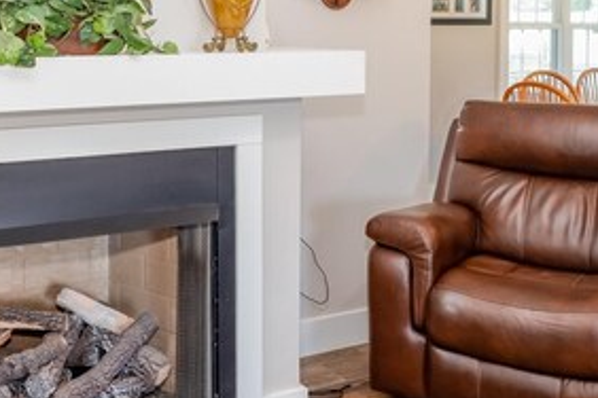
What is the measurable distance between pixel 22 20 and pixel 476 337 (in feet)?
5.21

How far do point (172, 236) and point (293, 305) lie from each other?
462 millimetres

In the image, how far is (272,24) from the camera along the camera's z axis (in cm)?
366

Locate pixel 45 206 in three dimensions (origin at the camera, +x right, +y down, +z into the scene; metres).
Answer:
(-0.64, 0.02, 2.64)

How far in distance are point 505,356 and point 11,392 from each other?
140cm

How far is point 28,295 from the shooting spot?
9.77 feet

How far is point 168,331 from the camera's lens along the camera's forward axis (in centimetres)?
306

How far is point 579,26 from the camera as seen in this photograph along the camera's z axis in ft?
25.6

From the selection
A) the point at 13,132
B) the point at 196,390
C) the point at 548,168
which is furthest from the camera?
the point at 548,168

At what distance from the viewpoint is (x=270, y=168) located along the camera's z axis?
10.2ft

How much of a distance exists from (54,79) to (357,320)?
6.41ft

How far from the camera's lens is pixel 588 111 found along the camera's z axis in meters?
3.53

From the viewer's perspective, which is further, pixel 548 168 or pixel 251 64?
pixel 548 168

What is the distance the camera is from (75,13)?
2.58 meters

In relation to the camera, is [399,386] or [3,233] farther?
[399,386]

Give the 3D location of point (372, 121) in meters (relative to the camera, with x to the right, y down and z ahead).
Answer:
(0.28, -0.29, 4.01)

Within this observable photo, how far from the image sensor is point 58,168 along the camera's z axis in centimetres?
265

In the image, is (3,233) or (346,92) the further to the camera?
(346,92)

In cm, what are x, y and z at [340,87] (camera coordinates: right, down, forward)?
(12, -33, 310)

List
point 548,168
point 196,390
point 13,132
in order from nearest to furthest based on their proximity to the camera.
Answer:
point 13,132, point 196,390, point 548,168

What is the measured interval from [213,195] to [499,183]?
3.79 feet

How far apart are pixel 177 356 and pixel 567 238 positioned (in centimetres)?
133

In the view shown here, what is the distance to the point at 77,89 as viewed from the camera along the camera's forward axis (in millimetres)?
2533
